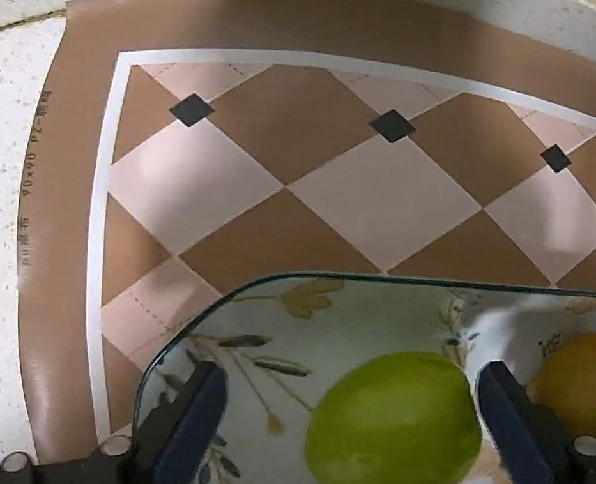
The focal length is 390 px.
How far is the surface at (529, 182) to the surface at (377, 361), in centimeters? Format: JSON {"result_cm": 11.0}
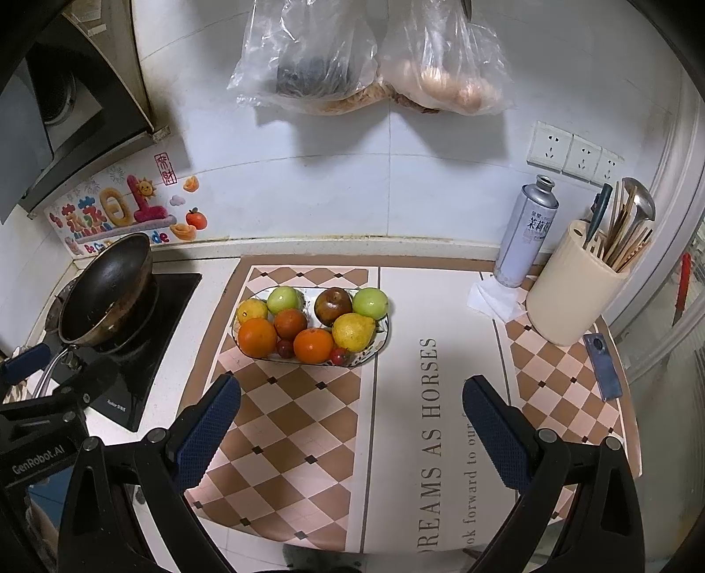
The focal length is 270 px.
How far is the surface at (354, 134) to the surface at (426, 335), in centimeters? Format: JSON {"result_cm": 36.6}
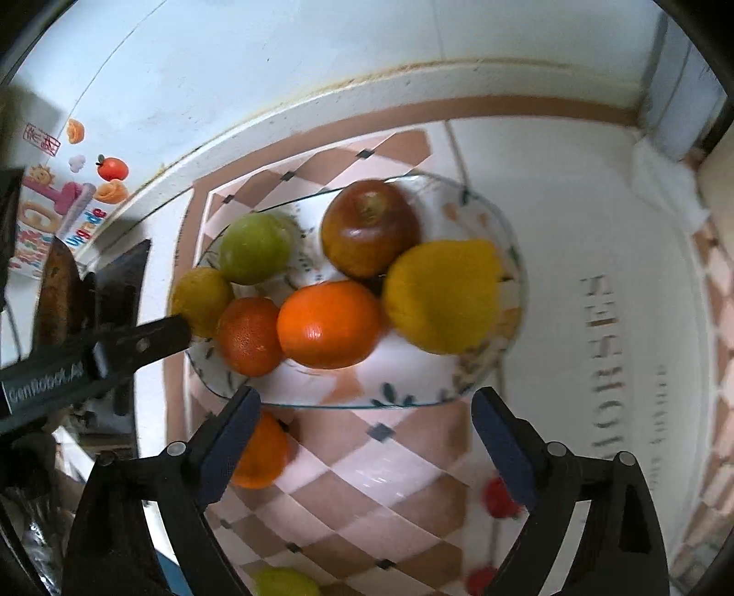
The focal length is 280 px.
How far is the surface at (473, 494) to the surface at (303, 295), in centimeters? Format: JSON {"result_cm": 17.2}
